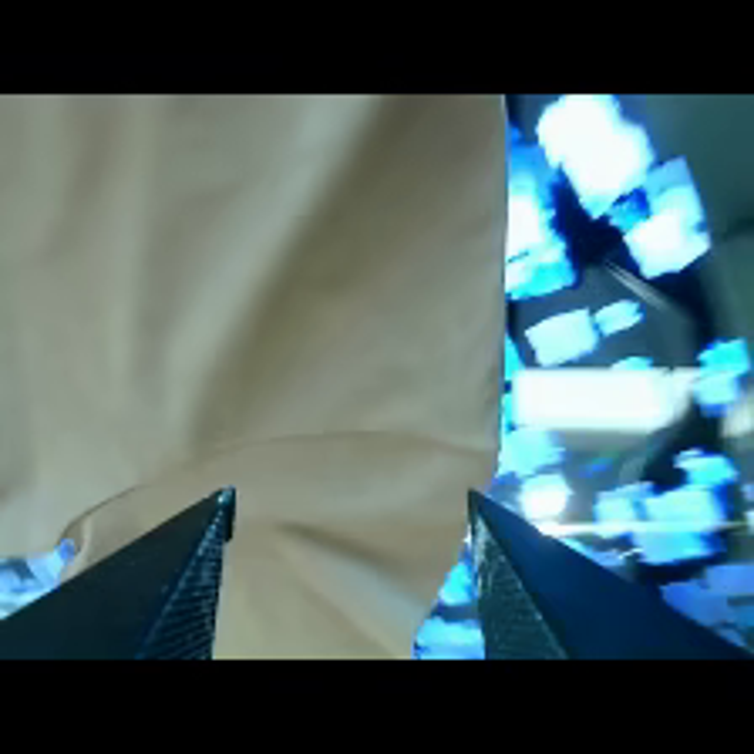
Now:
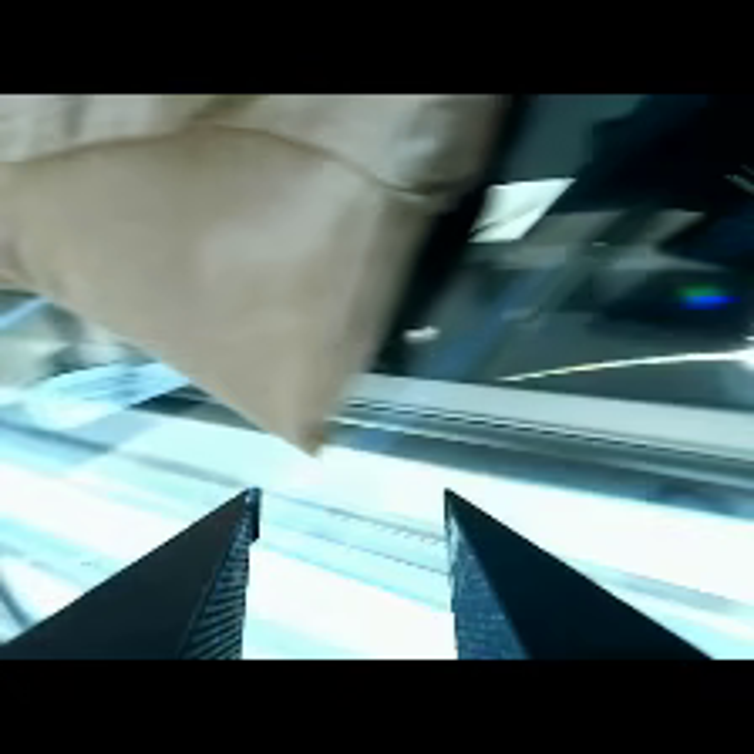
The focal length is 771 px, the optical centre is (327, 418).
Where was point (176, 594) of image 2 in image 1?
on the gripper
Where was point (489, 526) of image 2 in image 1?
on the gripper
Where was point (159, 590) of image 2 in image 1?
on the gripper
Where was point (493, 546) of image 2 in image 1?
on the gripper
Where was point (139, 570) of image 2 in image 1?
on the gripper
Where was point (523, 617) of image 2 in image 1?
on the gripper
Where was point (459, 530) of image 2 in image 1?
on the gripper
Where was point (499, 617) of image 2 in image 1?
on the gripper
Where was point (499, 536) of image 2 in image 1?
on the gripper
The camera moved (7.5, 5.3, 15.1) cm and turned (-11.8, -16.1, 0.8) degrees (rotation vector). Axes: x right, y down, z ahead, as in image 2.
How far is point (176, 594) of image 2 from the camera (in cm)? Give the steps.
Same point in image 1: it moves with the camera, so can't triangulate
Estimated depth ≈ 11.5 cm
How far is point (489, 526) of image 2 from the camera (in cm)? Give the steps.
Same point in image 1: it moves with the camera, so can't triangulate
Estimated depth ≈ 14.4 cm
